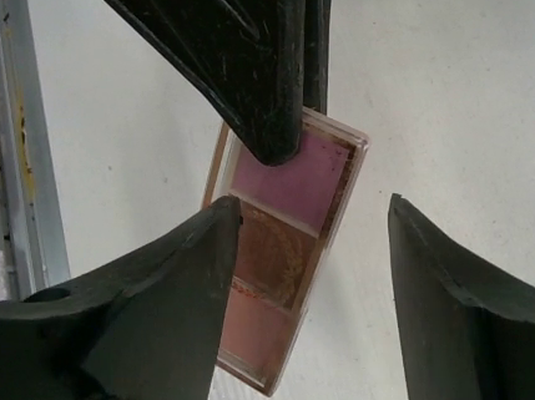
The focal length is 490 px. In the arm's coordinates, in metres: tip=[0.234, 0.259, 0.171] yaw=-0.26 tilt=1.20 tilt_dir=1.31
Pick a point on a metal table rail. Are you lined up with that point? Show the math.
Metal table rail: at (10, 86)
Where the gripper would land if lowered vertically: (312, 210)
Gap right in the picture: about -0.220 m
Gap up in the picture: about 0.117 m
Picture right, in the arm's axes = (cos(yaw), sin(yaw)) = (cos(-0.26), sin(-0.26)) = (0.966, -0.257)
Picture up, in the arm's axes = (-sin(yaw), cos(yaw)) = (0.257, 0.966)
Move = gap right * picture right + gap up * picture up = -0.220 * (0.966, -0.257) + 0.117 * (0.257, 0.966) = (-0.182, 0.170) m
Target = tip + move = (0.234, 0.259) + (-0.182, 0.170) = (0.052, 0.429) m
Distance to move = sqrt((-0.182)^2 + 0.170^2) = 0.249 m
Lined up (within 0.02 m)? 0.249 >= 0.02, so no
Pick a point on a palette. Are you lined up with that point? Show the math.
Palette: at (289, 242)
Where the gripper would land if lowered vertically: (312, 210)
Gap right in the picture: about -0.008 m
Gap up in the picture: about -0.008 m
Picture right, in the arm's axes = (cos(yaw), sin(yaw)) = (cos(-0.26), sin(-0.26)) = (0.966, -0.257)
Picture up, in the arm's axes = (-sin(yaw), cos(yaw)) = (0.257, 0.966)
Move = gap right * picture right + gap up * picture up = -0.008 * (0.966, -0.257) + (-0.008) * (0.257, 0.966) = (-0.010, -0.006) m
Target = tip + move = (0.234, 0.259) + (-0.010, -0.006) = (0.224, 0.253) m
Distance to move = sqrt((-0.010)^2 + (-0.006)^2) = 0.012 m
Lined up (within 0.02 m)? 0.012 < 0.02, so yes
